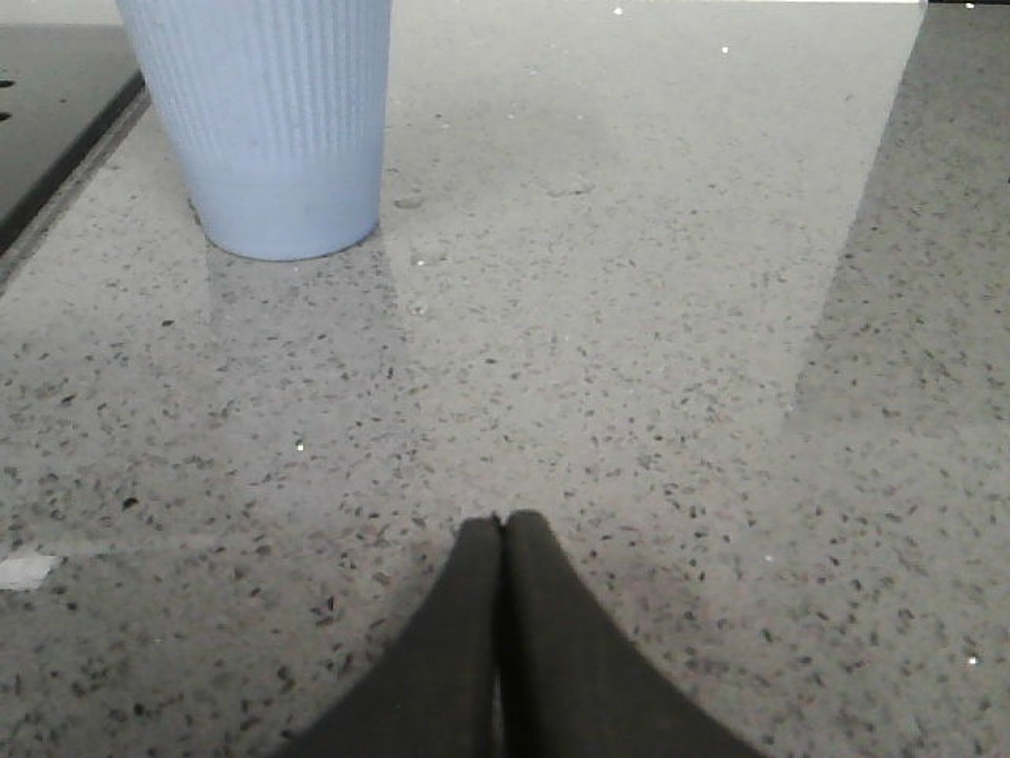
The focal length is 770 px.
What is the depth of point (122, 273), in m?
0.23
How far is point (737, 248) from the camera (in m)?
0.26
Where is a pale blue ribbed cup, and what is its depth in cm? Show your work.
Pixel: (269, 87)
Endpoints: (166, 130), (382, 130)
Size in the image = 382 − 166 = 216 px
True size ≈ 6.0 cm
Distance = focal length × true size ÷ size in the image = 770 × 6.0 ÷ 216 = 21.4 cm
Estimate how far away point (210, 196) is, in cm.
22.7
